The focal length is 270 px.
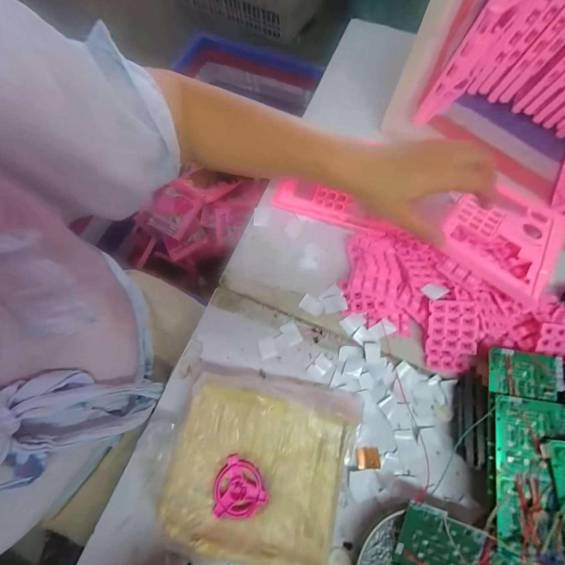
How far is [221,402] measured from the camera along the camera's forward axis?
0.995 feet

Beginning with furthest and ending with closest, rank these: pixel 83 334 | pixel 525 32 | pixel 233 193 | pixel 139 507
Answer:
pixel 233 193
pixel 525 32
pixel 139 507
pixel 83 334

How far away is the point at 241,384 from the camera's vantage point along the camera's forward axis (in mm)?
308

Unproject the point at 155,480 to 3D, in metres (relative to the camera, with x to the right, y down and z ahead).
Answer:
(-0.134, 0.209, 0.287)

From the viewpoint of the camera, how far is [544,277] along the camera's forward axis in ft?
1.011

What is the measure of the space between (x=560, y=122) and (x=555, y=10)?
14.6 cm

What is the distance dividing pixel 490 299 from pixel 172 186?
2.716ft

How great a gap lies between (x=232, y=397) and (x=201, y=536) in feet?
0.416

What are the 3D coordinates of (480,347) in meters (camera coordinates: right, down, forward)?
(0.244, 0.080, 0.335)

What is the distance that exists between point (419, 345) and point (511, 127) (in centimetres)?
41.2

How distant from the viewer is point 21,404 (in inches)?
7.18

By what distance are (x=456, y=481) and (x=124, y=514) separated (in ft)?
1.211

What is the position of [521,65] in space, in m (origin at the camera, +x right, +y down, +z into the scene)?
(0.346, -0.314, 0.393)

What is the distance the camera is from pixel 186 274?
0.896 m

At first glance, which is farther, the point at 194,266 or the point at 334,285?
the point at 194,266

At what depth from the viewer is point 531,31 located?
14.27 inches

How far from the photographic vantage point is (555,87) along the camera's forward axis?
0.391 metres

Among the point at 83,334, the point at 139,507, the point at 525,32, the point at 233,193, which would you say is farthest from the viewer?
the point at 233,193

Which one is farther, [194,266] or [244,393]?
[194,266]

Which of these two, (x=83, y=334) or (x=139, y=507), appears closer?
(x=83, y=334)

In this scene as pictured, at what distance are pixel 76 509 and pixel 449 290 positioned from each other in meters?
0.538

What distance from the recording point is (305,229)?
0.391 metres

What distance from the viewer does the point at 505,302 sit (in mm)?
327
